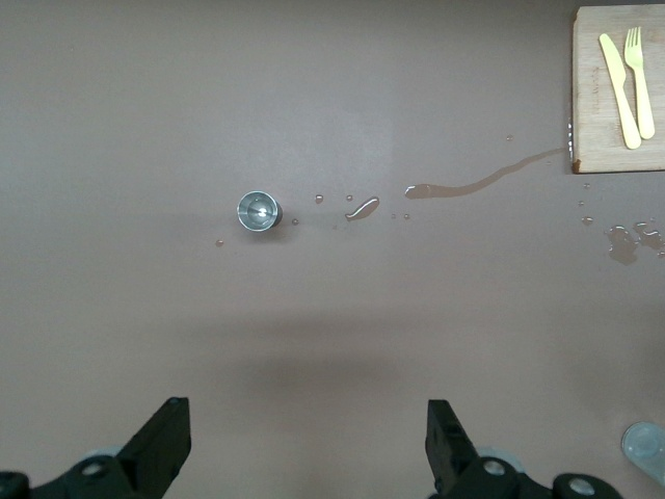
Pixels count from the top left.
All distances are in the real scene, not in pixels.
what is distance between pixel (346, 274) and pixel (514, 431)
Answer: 374 mm
camera to pixel (25, 376) distance pls
Answer: 597 mm
If I'm looking through this camera, how far away is pixel (462, 376)?
Answer: 631 mm
Looking at this photo, what's the depth of pixel (514, 431)?
Answer: 643 mm
I'd like the distance from the camera to pixel (217, 387).
Answer: 613 mm
